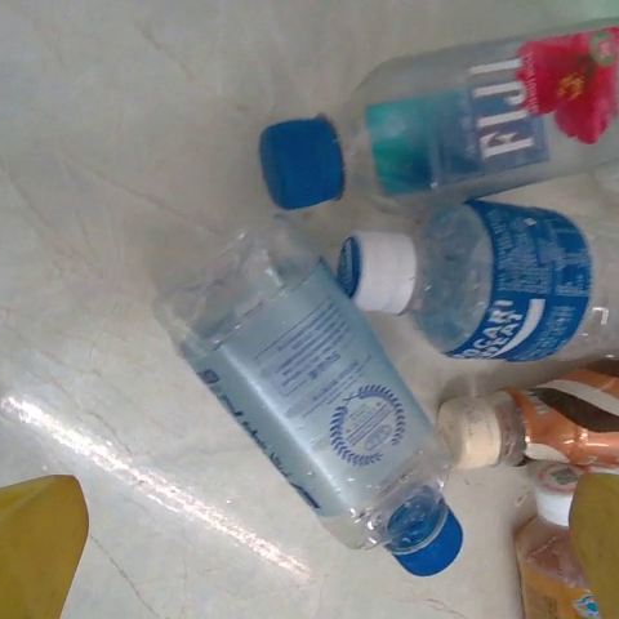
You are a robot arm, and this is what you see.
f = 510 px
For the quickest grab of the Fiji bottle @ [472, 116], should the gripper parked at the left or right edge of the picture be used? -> right
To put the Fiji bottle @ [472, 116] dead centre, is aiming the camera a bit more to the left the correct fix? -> no
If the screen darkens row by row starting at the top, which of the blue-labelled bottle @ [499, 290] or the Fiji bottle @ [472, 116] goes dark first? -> the Fiji bottle
